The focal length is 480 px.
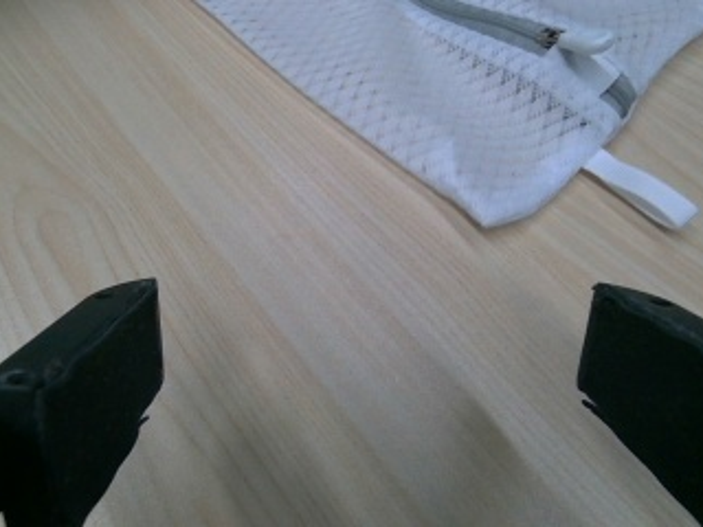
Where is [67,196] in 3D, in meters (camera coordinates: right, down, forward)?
(-0.090, -0.021, 0.145)

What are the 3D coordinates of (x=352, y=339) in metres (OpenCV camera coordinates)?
(0.000, 0.020, 0.128)

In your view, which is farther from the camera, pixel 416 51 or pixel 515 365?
pixel 416 51

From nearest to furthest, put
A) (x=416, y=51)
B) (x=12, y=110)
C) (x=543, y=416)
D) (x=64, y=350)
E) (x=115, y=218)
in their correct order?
(x=64, y=350) → (x=543, y=416) → (x=115, y=218) → (x=12, y=110) → (x=416, y=51)

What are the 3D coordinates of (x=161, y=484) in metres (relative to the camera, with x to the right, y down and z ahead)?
(-0.043, 0.050, 0.106)

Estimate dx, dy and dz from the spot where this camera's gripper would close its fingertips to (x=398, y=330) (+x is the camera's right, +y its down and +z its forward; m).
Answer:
(0.011, 0.012, 0.018)

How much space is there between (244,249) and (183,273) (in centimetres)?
1.9

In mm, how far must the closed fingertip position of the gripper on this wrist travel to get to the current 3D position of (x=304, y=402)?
32

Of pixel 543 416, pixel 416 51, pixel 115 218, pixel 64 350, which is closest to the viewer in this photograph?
pixel 64 350

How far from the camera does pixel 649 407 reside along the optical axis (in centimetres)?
7.9

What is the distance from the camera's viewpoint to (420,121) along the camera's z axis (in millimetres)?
173

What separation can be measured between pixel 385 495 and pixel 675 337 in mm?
68

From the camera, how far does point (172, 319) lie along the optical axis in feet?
0.417

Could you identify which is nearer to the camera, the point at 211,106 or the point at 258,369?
the point at 258,369

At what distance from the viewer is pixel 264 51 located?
188 mm

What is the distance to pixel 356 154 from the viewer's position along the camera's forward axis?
163 mm

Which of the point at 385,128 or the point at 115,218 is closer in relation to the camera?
the point at 115,218

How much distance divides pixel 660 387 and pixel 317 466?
0.071 metres

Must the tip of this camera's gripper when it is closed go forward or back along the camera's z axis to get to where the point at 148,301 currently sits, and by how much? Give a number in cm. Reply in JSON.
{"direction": "back", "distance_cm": 3.4}

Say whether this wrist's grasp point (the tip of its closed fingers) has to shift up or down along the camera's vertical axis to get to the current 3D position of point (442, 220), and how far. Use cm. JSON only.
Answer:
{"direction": "up", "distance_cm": 2.0}

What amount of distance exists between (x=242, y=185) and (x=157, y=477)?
8.8cm

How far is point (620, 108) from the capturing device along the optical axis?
0.182 m

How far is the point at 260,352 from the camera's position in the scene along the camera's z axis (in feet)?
0.408

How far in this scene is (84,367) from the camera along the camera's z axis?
0.198 feet

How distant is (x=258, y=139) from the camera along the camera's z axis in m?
0.164

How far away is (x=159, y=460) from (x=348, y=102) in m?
0.133

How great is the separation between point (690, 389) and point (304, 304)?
0.088m
